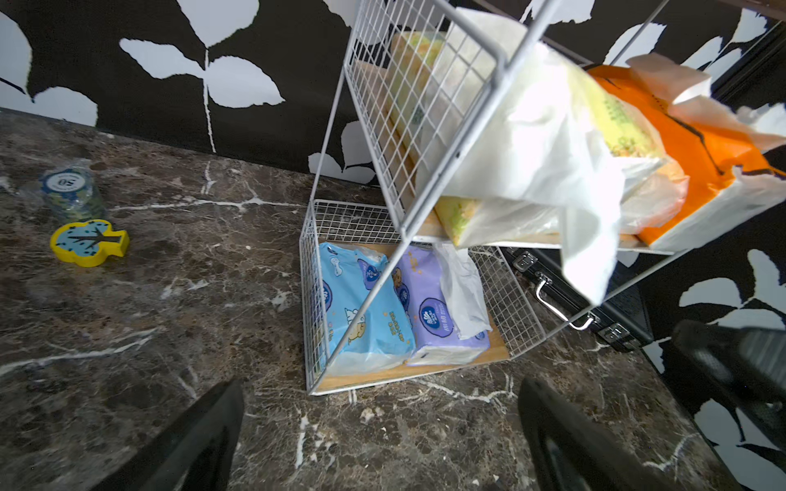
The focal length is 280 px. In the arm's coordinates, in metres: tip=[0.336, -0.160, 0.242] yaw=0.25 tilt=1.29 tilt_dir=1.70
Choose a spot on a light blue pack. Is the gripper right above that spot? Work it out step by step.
Light blue pack: at (380, 345)
Where the gripper would land: (288, 482)
Error right in the picture ~ 0.060 m
Error up in the picture ~ 0.099 m
Picture right, in the arm's axes = (cos(yaw), sin(yaw)) = (cos(0.25), sin(0.25)) = (0.969, 0.247)
Picture up, in the arm's axes = (-sin(yaw), cos(yaw)) = (-0.247, 0.969)
Move = error right * picture right + error up * picture up = 0.060 * (0.969, 0.247) + 0.099 * (-0.247, 0.969) = (0.034, 0.111) m
New position = tip + move = (0.336, -0.160) + (0.034, 0.111) = (0.370, -0.049) m
Distance to move = sqrt(0.034**2 + 0.111**2) = 0.116 m
Lined up (within 0.02 m)? 0.116 >= 0.02, so no
